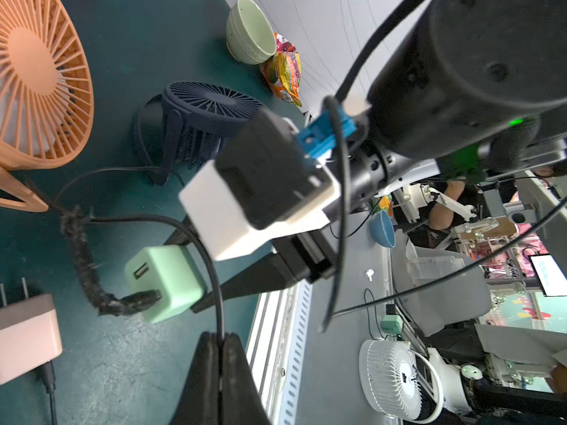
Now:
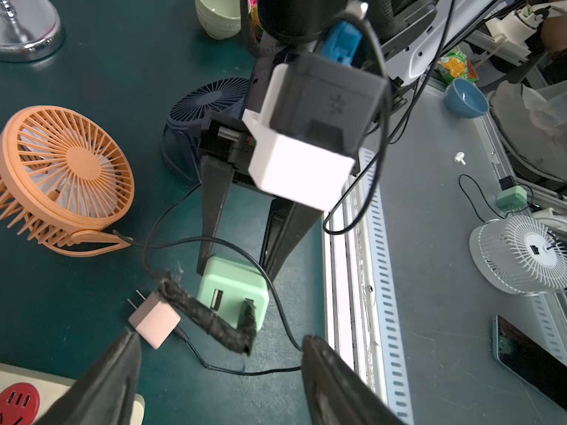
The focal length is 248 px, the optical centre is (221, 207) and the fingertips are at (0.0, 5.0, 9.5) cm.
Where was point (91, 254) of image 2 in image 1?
out of view
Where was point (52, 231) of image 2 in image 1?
out of view
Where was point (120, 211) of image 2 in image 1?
[54, 159]
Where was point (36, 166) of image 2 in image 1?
out of view
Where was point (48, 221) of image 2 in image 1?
out of view
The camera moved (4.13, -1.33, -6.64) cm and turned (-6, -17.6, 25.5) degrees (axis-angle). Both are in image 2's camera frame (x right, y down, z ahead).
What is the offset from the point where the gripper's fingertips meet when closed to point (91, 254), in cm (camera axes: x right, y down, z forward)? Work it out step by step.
In image 1: out of view, so can't triangulate
Depth ≈ 29.9 cm
Right of the camera ≈ -15.7 cm
Down from the camera ≈ 5.2 cm
From the fingertips = (right, down, depth) - fingertips = (-15.7, 5.2, 29.9) - (0.0, 5.0, 9.5) = (-15.7, 0.2, 20.4) cm
Between the fingers? no
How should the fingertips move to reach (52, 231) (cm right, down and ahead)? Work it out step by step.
In image 1: out of view, so can't triangulate
Depth ≈ 23.4 cm
Right of the camera ≈ -16.0 cm
Down from the camera ≈ 2.1 cm
From the fingertips = (right, down, depth) - fingertips = (-16.0, 2.1, 23.4) - (0.0, 5.0, 9.5) = (-16.0, -2.9, 13.9) cm
Between the fingers? no
